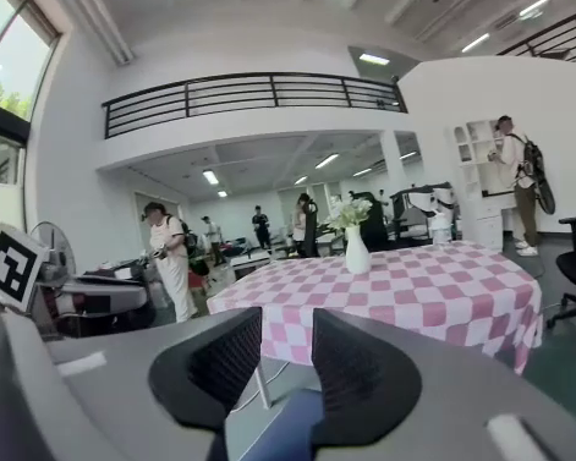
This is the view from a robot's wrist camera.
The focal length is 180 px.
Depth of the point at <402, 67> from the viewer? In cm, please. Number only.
356
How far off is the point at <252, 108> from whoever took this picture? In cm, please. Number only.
261
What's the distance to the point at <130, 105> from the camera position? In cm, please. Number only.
223
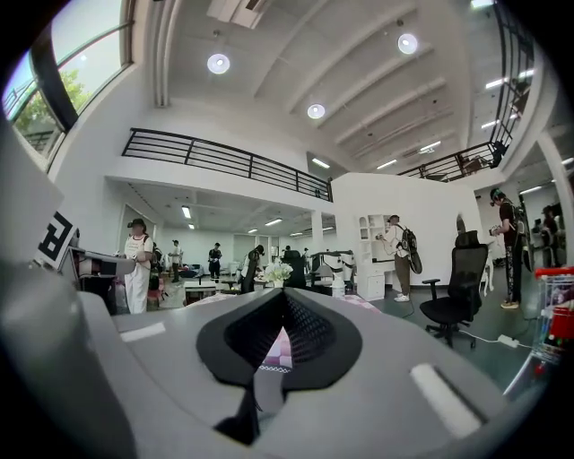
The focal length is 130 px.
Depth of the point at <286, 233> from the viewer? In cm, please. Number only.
637
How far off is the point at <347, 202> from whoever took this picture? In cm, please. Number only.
387
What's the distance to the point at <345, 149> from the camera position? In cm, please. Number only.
571
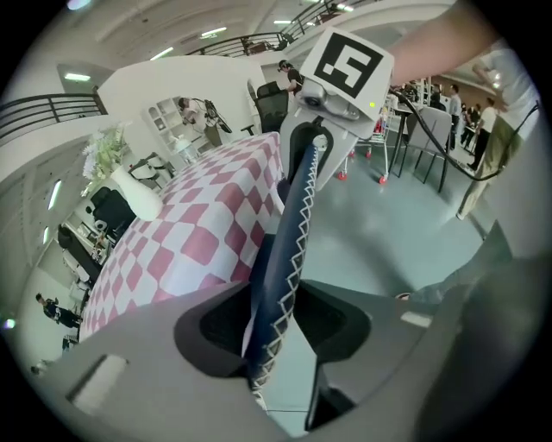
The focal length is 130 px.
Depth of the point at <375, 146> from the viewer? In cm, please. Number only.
161
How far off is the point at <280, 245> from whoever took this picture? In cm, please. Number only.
10
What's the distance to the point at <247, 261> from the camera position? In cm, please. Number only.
38
